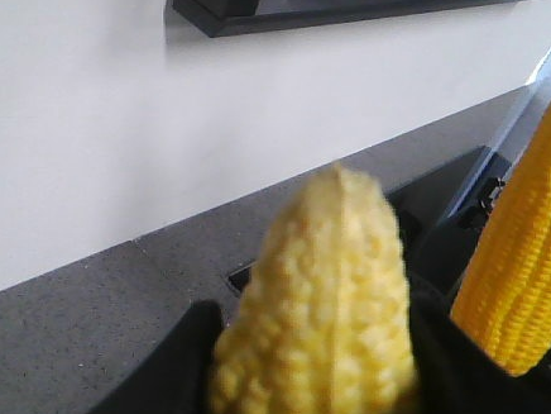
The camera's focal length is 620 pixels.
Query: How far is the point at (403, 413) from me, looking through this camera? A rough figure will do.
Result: 10 cm
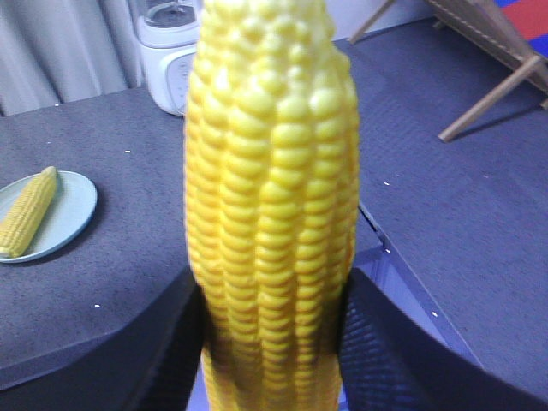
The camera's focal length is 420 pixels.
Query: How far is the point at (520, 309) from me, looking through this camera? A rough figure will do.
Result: 54 cm
